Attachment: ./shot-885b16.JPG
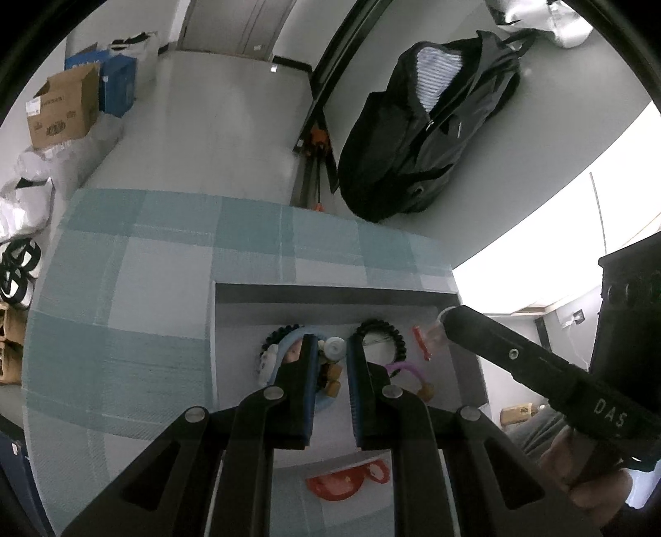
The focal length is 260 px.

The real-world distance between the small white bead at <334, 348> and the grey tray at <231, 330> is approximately 8.4 cm.
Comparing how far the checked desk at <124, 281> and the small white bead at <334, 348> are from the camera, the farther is the checked desk.
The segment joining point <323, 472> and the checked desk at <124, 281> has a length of 17.6 cm.
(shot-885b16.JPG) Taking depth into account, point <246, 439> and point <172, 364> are 11.4 cm apart.
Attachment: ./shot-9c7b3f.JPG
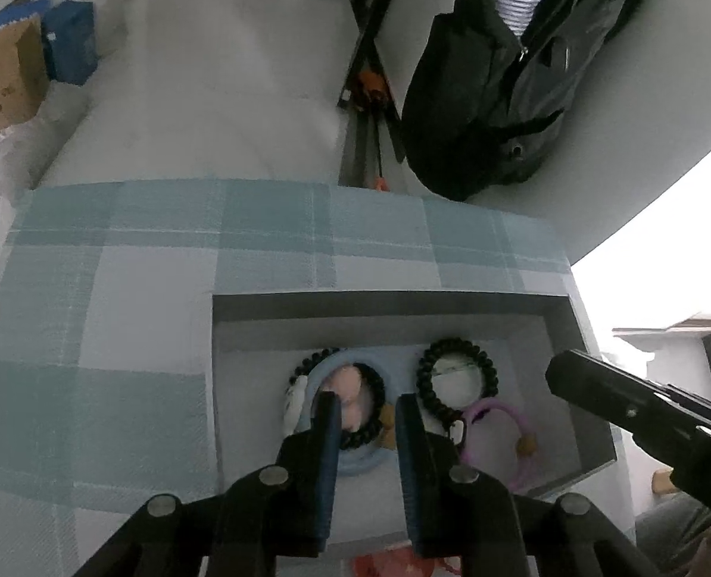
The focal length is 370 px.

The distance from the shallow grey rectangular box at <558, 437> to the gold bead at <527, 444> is 2.3 cm.
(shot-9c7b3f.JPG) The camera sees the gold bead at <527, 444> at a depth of 17.1 cm.
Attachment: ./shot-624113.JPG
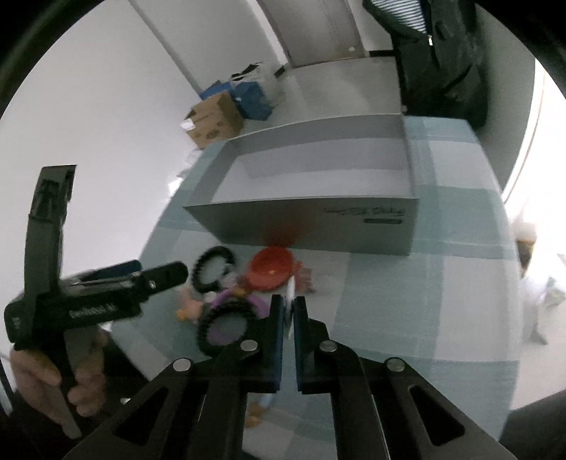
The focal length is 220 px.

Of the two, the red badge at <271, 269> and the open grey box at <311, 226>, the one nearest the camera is the open grey box.
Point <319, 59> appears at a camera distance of 169.5 cm.
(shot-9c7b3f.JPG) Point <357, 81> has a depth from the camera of 96.3 cm.
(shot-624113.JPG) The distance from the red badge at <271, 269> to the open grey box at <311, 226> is 5.3 cm.
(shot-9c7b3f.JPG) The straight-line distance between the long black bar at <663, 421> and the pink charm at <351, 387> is 13.2 cm.
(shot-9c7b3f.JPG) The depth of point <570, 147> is 40.4 cm.
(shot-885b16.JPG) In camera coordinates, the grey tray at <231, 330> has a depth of 16.0 cm.
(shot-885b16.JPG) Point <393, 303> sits 18.3 cm from the camera.
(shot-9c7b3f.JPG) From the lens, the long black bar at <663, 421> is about 8.1 cm away.
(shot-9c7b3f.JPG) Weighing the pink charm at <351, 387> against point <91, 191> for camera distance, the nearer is the pink charm at <351, 387>.
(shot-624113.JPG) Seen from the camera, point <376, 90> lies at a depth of 106.5 cm.
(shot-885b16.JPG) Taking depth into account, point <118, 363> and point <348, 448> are 17.0 cm apart.
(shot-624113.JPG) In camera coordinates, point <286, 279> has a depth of 16.7 cm.
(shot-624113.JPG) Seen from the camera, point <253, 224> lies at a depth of 16.9 cm.
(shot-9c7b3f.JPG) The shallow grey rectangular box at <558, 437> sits 17.4 cm from the camera.
